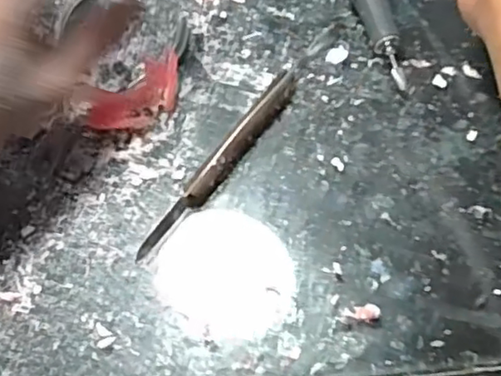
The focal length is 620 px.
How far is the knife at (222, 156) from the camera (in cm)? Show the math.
Opposite edges: (297, 72), (139, 262)
Actual size parallel to the image plane ≈ 12.6 cm
Apparent size = √((297 - 139)² + (262 - 72)²) = 247 px
Depth = focal length · actual size / apparent size = 620 · 12.6 / 247 = 31.6 cm
